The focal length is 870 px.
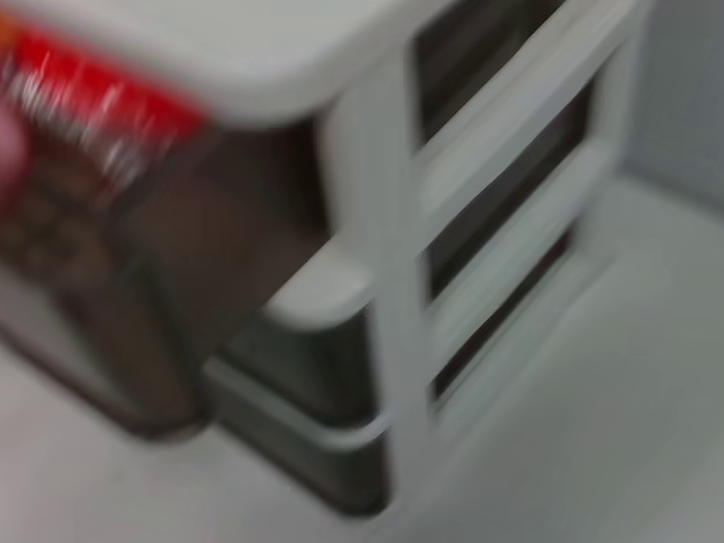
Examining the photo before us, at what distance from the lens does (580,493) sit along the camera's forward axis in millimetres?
461

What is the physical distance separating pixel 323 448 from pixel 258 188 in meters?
0.14

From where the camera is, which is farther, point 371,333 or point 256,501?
point 256,501

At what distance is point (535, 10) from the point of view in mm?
366

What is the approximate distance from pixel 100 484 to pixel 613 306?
30.6 centimetres

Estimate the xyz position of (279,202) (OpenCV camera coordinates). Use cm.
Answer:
(-2.5, -2.1, 26.4)

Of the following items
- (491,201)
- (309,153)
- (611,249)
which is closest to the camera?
(309,153)

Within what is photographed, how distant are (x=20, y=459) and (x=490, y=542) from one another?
0.823ft

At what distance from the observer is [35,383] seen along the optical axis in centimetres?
48.6

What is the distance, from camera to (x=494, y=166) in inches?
12.99

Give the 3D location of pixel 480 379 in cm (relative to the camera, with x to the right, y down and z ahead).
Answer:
(6.3, 5.8, 46.8)

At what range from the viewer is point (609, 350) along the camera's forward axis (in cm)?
50.5

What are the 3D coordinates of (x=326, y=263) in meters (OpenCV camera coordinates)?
(-0.012, -0.003, 0.288)

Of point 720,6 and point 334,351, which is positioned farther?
point 720,6

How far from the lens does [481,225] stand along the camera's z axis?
38.7 centimetres

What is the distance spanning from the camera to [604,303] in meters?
0.52

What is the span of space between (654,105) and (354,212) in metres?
0.34

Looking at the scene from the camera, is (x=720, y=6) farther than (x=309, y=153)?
Yes

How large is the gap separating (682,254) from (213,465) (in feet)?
1.00

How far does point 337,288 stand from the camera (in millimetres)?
286

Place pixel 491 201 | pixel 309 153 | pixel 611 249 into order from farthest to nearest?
1. pixel 611 249
2. pixel 491 201
3. pixel 309 153

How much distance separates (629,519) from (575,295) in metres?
0.13

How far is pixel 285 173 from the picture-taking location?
10.19 inches
